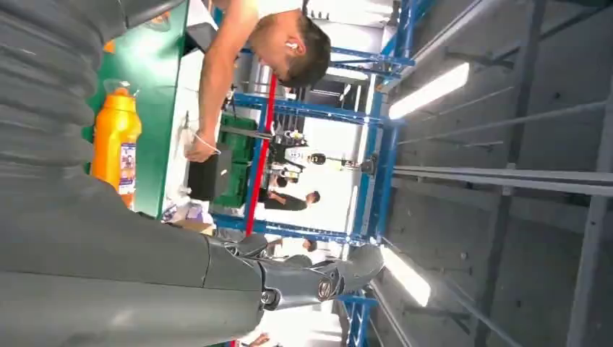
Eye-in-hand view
depth at the spot at (277, 160) (m): 5.3
